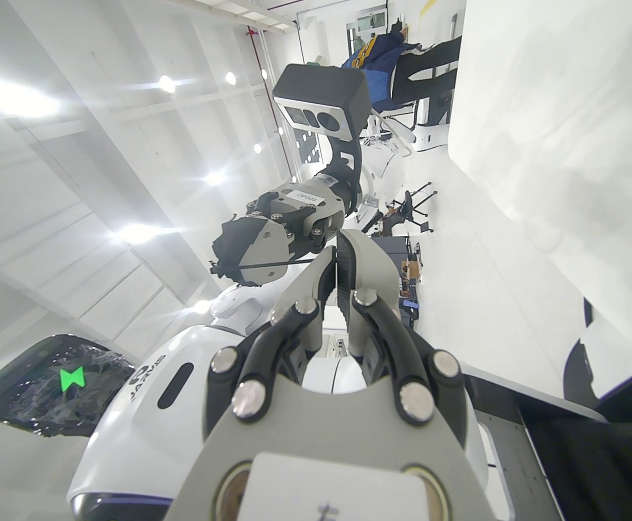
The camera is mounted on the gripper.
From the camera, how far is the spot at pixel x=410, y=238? It's 476.1 cm away.
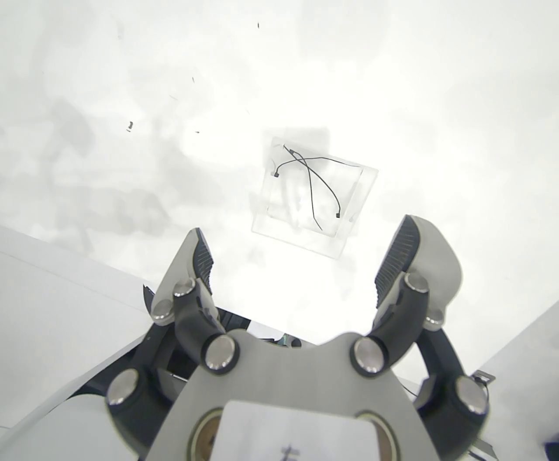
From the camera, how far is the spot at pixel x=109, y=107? It's 20.9 cm away.
